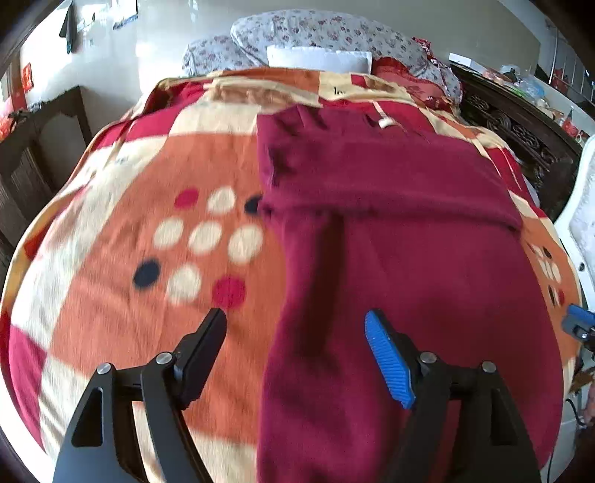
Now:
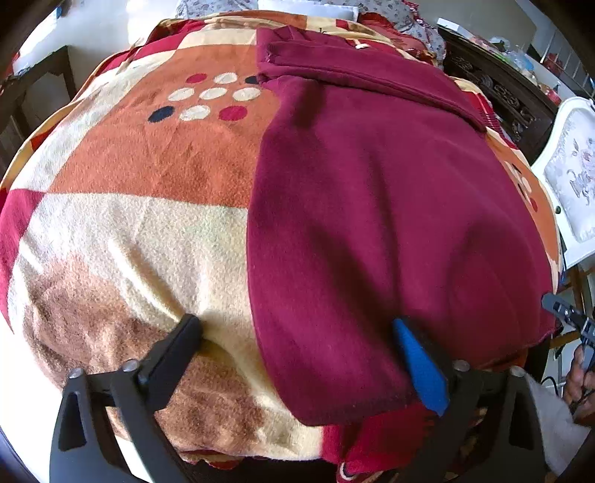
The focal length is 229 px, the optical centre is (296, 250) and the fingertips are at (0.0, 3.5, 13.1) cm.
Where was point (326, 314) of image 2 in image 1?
out of view
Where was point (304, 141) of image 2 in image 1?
[313, 380]
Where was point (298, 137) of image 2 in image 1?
[307, 374]
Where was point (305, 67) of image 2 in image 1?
[319, 198]
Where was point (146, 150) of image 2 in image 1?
[138, 343]
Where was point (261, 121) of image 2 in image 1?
[262, 319]
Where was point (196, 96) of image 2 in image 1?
[185, 240]
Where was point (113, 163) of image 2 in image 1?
[107, 350]
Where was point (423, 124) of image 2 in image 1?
[461, 267]
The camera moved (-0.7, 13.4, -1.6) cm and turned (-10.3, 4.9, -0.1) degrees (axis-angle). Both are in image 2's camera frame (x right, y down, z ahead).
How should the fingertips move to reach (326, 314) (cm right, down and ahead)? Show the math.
Same point in image 1: out of view, so can't triangulate
Depth ≈ 10.1 cm
Right of the camera = (x − centre x) × depth ÷ focal length = (326 − 296) × 10.1 ÷ 229 = 1.3 cm
Down from the camera = (y − centre y) × depth ÷ focal length = (314 − 250) × 10.1 ÷ 229 = 2.8 cm
Offset = (right, down, depth) − fingertips = (1.3, 2.8, 10.1) − (0.0, 3.5, 13.1) = (1.3, -0.7, -3.0) cm
Between the fingers? maybe
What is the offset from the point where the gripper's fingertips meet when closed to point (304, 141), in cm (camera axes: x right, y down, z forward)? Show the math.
Same point in image 1: (313, 380)
Lens distortion: too large to triangulate
Depth ≈ 15.4 cm
Right of the camera ≈ 0.6 cm
Down from the camera ≈ -7.9 cm
Offset = (right, down, depth) − fingertips = (0.6, -7.9, 15.4) − (0.0, 3.5, 13.1) = (0.6, -11.4, 2.3) cm
Between the fingers? no
